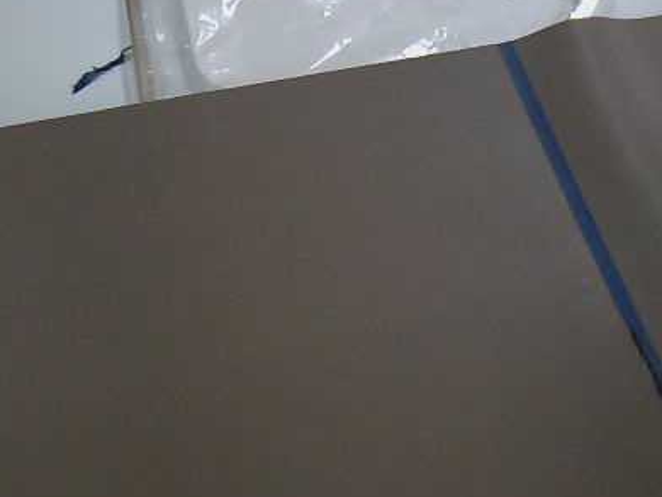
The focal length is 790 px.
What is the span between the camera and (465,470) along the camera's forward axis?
0.381m

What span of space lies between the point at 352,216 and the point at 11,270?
0.179m

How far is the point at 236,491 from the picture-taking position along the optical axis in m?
0.373

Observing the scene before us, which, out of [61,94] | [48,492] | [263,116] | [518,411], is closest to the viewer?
[48,492]

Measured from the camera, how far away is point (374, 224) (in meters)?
0.439

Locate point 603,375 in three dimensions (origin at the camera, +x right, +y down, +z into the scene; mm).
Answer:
(143, 67, 404)

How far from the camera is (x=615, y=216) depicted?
0.448 m

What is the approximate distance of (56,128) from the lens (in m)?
0.458

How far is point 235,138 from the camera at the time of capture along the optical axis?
0.460m

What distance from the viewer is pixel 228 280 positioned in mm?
421

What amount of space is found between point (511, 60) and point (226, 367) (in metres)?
0.260

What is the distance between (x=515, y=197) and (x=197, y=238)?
0.589 feet

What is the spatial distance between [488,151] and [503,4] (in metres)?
0.247

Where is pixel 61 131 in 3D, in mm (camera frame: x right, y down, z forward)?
(-149, -65, 457)

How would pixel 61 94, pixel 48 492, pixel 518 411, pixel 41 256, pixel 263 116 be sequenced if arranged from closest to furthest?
pixel 48 492
pixel 518 411
pixel 41 256
pixel 263 116
pixel 61 94

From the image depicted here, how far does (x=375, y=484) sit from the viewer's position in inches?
14.82

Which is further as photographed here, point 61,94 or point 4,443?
point 61,94

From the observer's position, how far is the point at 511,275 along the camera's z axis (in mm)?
428

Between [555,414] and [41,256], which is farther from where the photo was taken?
[41,256]

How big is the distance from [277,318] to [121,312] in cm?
7.9

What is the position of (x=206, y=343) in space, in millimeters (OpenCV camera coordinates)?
(-63, 48, 405)

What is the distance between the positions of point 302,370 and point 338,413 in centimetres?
2.8

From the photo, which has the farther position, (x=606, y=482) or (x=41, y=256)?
(x=41, y=256)
